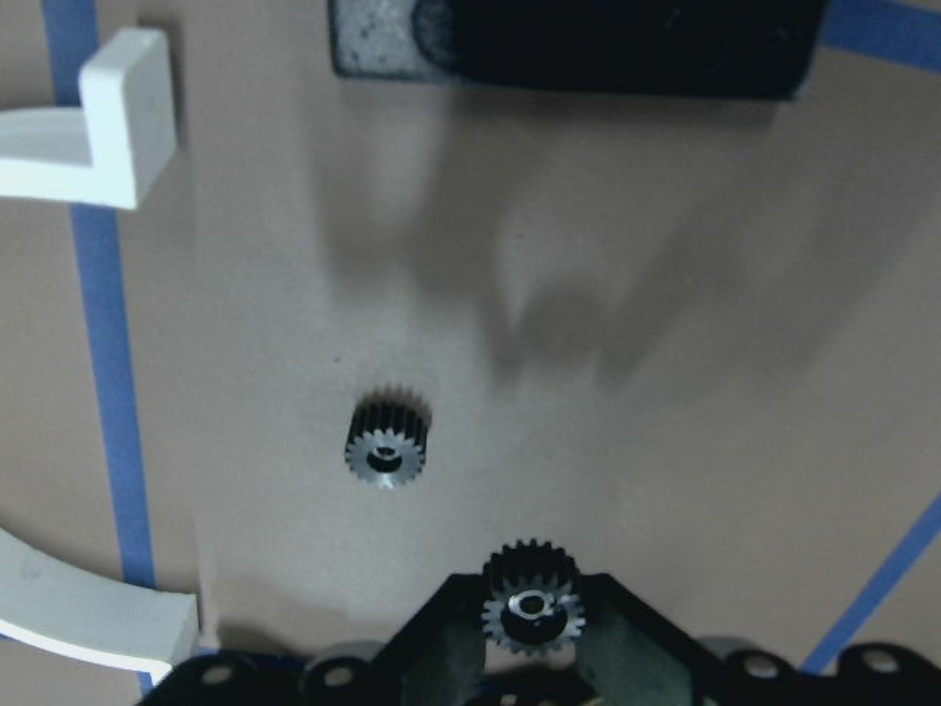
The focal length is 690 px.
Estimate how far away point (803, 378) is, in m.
0.19
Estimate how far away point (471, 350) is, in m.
0.18
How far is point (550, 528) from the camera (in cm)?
22.9
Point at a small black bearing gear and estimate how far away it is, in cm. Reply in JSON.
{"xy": [532, 597], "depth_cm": 13.9}
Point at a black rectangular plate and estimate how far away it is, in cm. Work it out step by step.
Pixel: (574, 46)
Edge pixels: (331, 50), (813, 50)
Size in the image = 813 − 331 = 482 px
Real size ≈ 8.9 cm
Depth = focal length × real size ÷ size in the image = 690 × 8.9 ÷ 482 = 12.7 cm
